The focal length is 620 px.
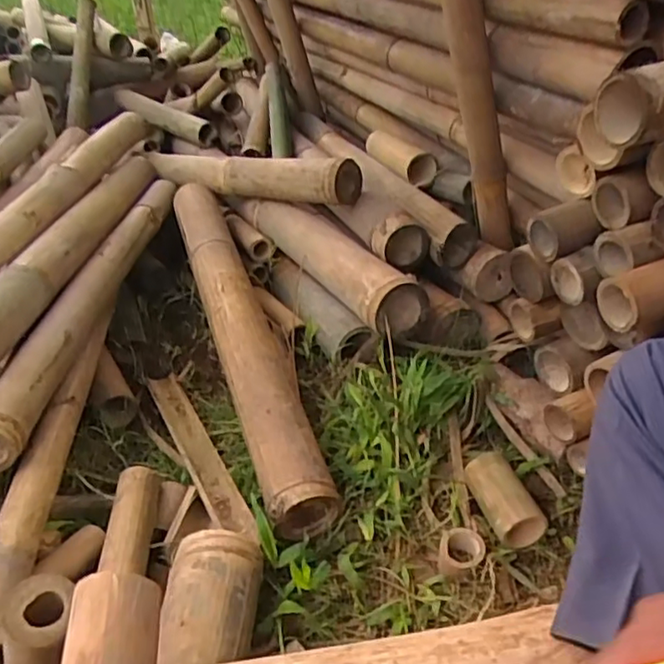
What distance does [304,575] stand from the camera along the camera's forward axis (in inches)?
23.56

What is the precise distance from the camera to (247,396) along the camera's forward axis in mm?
792

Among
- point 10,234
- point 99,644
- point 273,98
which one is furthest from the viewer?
point 273,98

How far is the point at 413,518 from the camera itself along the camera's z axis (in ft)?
2.343

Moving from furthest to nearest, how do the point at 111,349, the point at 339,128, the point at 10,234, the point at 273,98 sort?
the point at 339,128, the point at 273,98, the point at 111,349, the point at 10,234

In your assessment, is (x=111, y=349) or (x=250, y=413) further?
(x=111, y=349)

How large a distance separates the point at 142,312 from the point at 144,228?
15.2 centimetres

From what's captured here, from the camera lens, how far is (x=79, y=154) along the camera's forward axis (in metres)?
1.106

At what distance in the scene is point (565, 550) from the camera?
66.6cm

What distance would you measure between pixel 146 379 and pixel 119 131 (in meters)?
0.679

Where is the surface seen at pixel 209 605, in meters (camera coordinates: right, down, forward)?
(-0.111, 0.248, 0.560)

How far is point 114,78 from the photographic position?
1.875 m

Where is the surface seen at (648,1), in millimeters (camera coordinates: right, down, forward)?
(329, -343, 640)

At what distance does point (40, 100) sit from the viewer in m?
1.395

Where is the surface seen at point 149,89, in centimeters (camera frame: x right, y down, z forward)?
(-57.2, -75.8, 192.8)

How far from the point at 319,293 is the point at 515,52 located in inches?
17.91

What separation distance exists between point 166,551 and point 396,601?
250mm

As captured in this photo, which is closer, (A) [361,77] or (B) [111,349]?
(B) [111,349]

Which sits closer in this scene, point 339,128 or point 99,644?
point 99,644

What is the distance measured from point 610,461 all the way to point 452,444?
1.031 feet

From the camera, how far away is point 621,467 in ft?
1.559

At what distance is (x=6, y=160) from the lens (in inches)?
48.24

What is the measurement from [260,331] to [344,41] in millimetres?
867
